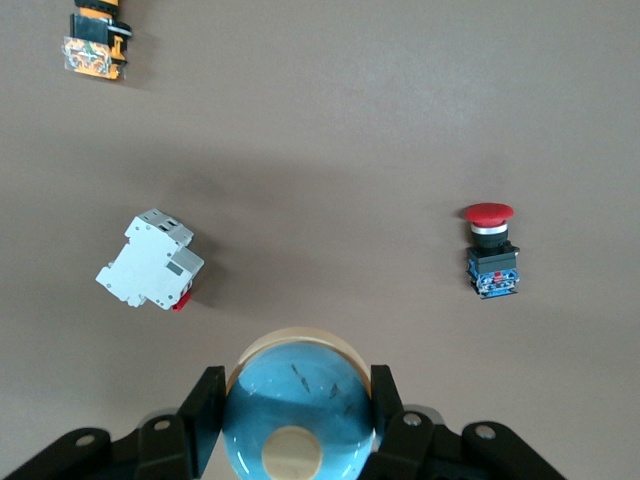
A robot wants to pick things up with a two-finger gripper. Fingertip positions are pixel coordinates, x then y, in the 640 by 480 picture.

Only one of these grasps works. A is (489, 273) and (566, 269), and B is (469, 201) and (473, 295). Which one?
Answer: B

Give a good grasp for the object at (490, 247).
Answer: [[454, 253], [522, 241]]

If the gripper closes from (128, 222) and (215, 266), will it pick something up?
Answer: Yes

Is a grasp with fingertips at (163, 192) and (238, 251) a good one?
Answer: No

